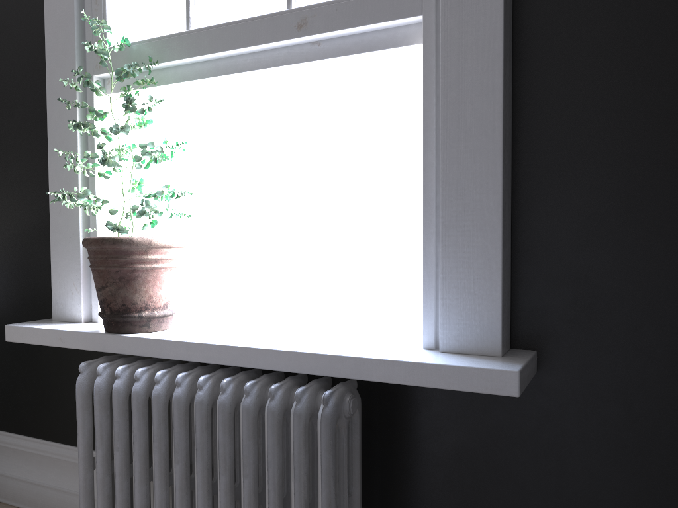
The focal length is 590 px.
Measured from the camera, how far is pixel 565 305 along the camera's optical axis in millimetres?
1685

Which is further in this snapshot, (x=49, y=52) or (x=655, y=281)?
(x=49, y=52)

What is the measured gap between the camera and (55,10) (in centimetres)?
237

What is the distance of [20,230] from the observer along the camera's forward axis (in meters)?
2.73

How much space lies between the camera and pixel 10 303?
9.13 ft

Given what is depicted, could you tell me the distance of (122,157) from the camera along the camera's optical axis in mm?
2128

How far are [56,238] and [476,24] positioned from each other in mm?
1822

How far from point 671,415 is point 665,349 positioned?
0.59ft

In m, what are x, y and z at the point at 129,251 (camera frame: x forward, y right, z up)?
(2.02, -0.72, 0.05)

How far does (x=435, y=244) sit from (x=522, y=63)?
1.92ft

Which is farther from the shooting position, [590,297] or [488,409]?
[488,409]

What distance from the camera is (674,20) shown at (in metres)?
1.54

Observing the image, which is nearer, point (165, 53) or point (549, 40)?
point (549, 40)

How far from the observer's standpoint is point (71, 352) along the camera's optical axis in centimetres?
261

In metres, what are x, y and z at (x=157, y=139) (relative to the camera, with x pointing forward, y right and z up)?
(2.77, -0.86, 0.59)

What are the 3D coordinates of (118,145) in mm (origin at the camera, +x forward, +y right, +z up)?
(2151, -809, 442)

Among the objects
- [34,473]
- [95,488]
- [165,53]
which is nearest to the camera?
[165,53]

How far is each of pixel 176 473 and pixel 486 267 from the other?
45.2 inches

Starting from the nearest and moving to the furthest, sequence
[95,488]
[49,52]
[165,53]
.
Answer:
[165,53] → [49,52] → [95,488]

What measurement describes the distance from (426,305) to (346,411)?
0.39 metres

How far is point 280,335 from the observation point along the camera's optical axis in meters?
2.05

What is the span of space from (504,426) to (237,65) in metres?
1.51

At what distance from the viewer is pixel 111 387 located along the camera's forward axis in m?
2.03
